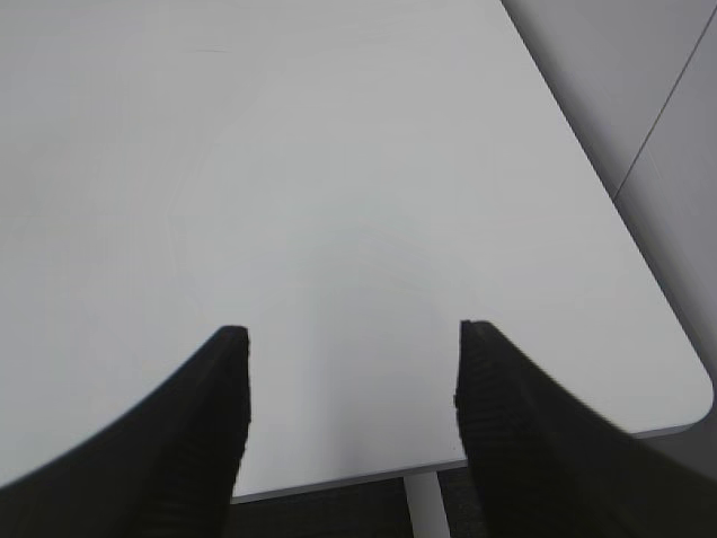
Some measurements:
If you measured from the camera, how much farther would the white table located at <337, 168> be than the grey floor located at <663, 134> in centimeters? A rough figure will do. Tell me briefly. Roughly 6 centimeters farther from the camera.
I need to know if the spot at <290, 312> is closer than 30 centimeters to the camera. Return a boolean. False
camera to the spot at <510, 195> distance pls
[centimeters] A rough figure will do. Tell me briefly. 46 centimeters from the camera.
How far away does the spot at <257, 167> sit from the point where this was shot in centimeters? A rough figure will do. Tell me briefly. 48 centimeters from the camera.
